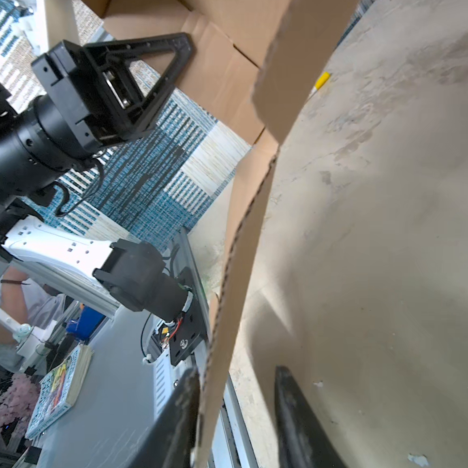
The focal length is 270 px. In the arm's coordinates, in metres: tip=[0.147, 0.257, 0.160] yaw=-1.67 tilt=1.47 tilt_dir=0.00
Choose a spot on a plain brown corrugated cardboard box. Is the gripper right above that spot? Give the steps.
Plain brown corrugated cardboard box: at (236, 67)
Spot straight below the gripper: (232, 383)
Gap right in the image ~ 0.049 m
Gap up in the image ~ 0.201 m
Image right, in the arm's axes = (cos(yaw), sin(yaw)) = (cos(-1.67), sin(-1.67)) = (-0.099, -0.995)
Image up, in the arm's axes = (-sin(yaw), cos(yaw)) = (0.995, -0.099)
Move = gap right * image right + gap up * image up = 0.049 * (-0.099, -0.995) + 0.201 * (0.995, -0.099) = (0.195, -0.069) m
Target = tip + move = (0.147, 0.257) + (0.195, -0.069) = (0.342, 0.188) m
Distance to move = sqrt(0.195**2 + (-0.069)**2) = 0.207 m
Lined up (within 0.02 m)? 0.207 >= 0.02, so no
